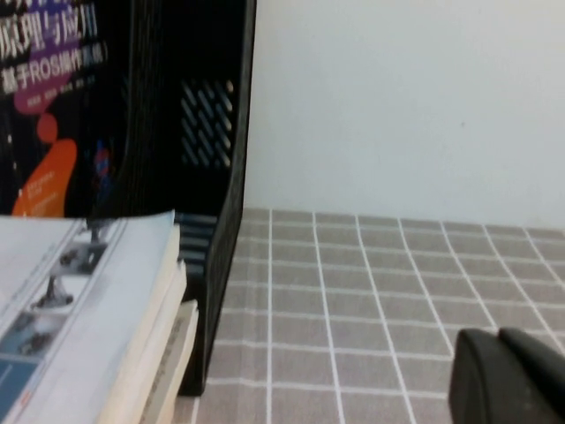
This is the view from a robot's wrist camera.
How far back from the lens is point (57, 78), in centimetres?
38.6cm
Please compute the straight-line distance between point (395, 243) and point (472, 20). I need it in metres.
0.229m
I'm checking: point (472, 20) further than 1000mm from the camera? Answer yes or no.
no
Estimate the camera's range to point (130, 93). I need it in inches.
15.8in
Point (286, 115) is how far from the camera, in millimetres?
556mm
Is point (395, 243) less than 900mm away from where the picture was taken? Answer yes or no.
yes
